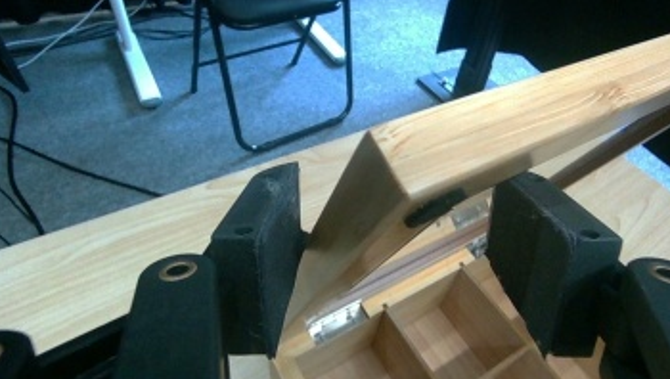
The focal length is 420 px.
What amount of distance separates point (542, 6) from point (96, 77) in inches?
61.28

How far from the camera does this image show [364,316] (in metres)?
0.27

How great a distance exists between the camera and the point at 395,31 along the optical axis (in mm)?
1899

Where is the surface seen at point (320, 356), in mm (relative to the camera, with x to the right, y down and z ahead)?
(-9, 111, 277)

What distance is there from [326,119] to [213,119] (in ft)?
1.23

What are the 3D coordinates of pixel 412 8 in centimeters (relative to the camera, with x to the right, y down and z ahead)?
(39.5, -91.8, 207.3)

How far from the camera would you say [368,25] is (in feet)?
6.29

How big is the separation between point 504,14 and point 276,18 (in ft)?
2.53

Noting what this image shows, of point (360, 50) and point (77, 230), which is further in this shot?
point (360, 50)

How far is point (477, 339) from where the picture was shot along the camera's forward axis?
31.7cm

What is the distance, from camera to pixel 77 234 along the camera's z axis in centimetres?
38.8

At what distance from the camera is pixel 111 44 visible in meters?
1.66

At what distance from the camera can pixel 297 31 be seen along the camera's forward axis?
1.81m

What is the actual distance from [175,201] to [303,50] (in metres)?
1.43

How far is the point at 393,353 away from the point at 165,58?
5.311 ft

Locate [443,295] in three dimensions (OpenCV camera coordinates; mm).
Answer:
(87, 85, 329)

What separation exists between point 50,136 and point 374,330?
1.37 metres

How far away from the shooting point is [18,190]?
3.814ft

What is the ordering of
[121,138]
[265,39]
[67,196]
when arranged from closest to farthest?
[67,196], [121,138], [265,39]

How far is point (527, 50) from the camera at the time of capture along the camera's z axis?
1.45 metres

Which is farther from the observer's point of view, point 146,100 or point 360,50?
point 360,50

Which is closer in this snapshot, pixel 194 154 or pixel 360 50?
pixel 194 154

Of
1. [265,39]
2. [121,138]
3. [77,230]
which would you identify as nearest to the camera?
[77,230]
